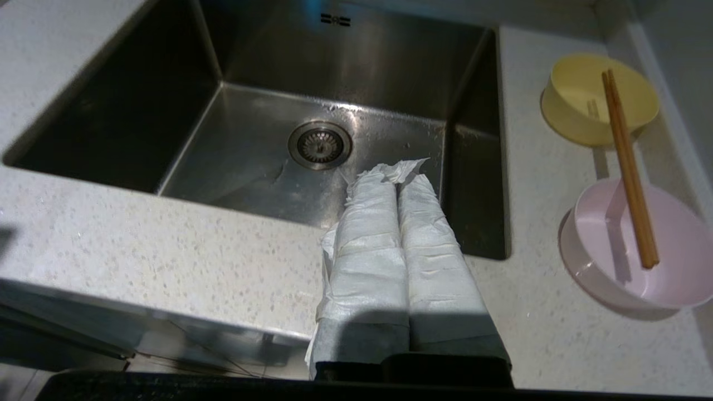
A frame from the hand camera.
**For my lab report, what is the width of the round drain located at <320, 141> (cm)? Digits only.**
11.6

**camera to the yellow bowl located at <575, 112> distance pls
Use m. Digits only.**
0.383

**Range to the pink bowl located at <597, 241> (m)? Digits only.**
0.331

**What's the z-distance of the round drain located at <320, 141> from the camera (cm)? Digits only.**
67.0

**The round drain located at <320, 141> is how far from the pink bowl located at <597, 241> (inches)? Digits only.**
18.6

